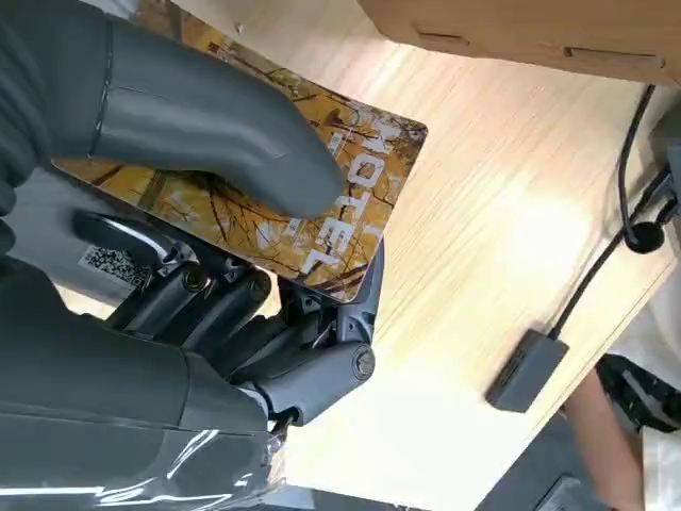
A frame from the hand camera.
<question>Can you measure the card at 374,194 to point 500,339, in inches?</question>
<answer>About 12.5 in, straight-line.</answer>
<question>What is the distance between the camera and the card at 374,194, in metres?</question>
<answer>It's roughly 0.125 m from the lens.</answer>
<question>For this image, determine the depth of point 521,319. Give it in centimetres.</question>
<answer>40.5 cm from the camera.</answer>
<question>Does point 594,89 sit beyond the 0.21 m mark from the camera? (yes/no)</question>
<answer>yes</answer>
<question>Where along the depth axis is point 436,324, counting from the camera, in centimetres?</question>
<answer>Roughly 33.9 cm from the viewpoint.</answer>
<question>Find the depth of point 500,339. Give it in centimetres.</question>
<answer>Point 500,339 sits about 40.1 cm away.</answer>
